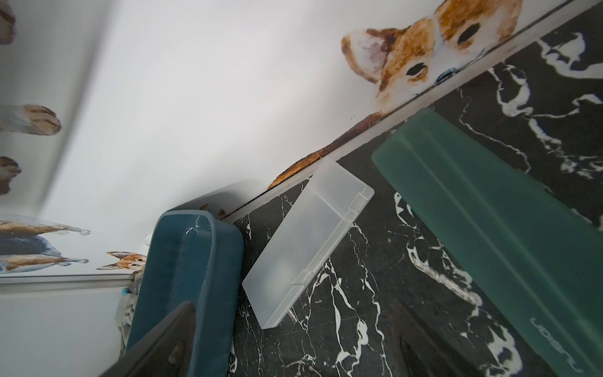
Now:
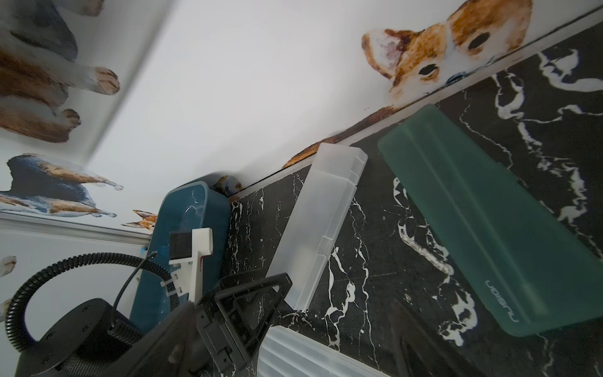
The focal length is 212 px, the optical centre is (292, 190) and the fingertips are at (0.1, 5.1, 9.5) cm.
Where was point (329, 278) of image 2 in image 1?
[334, 317]
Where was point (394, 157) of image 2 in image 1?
[391, 170]
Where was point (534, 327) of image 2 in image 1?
out of view
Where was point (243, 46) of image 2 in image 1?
[204, 61]
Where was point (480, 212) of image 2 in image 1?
[507, 230]
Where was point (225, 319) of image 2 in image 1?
out of view
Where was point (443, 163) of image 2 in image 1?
[451, 174]
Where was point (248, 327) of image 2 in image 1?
out of view
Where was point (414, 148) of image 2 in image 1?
[414, 158]
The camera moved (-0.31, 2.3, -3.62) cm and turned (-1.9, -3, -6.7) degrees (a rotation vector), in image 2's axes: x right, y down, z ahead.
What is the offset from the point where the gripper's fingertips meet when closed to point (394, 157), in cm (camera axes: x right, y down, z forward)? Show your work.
In image 1: (391, 170)
Lens distortion: small
With the camera's turn undone = (391, 170) rotated by (1.9, 3, 6.7) degrees = (407, 175)
Disparity in y = 175 − 157 = 18 px
Pixels from centre = 175 − 190 = -15 px
Depth = (focal length × move down − pixels from centre × move ahead) ÷ disparity = (212 × 2.3 − (-15) × (-3.62)) ÷ 18 = (487.6 − 54.3) ÷ 18 = 433.3 ÷ 18 = 24.1 cm
Right of the camera ≈ 11.6 cm
Down from the camera ≈ -3.5 cm
From the fingertips = (right, down, depth) − fingertips = (11.6, -3.5, 24.1) − (0.1, 5.1, 9.5) = (11.5, -8.6, 14.6) cm
Is that point where the fingertips would close? no
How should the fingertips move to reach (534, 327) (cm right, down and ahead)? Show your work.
In image 1: out of view, so can't triangulate
Estimated depth ≈ 14.6 cm
Right of the camera ≈ 16.8 cm
Down from the camera ≈ 8.8 cm
From the fingertips = (right, down, depth) − fingertips = (16.8, 8.8, 14.6) − (0.1, 5.1, 9.5) = (16.7, 3.7, 5.1) cm
Is that point where the fingertips would close? no
